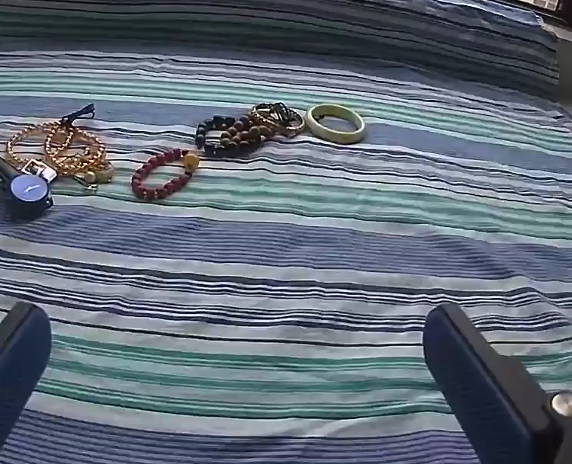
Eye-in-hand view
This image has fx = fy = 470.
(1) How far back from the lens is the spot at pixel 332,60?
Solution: about 715 millimeters
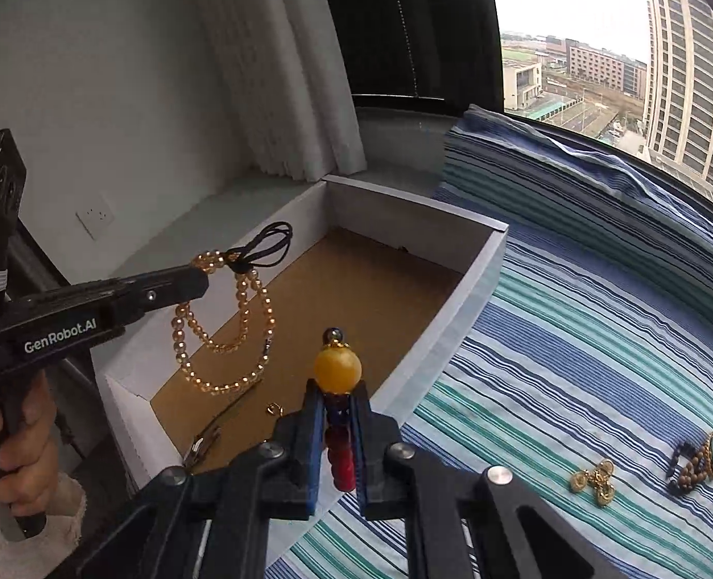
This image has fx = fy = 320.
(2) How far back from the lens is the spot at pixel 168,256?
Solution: about 558 millimeters
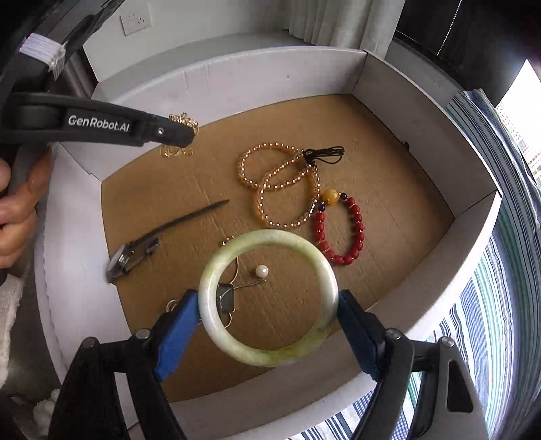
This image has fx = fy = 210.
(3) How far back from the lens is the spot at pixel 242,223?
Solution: about 189 millimeters
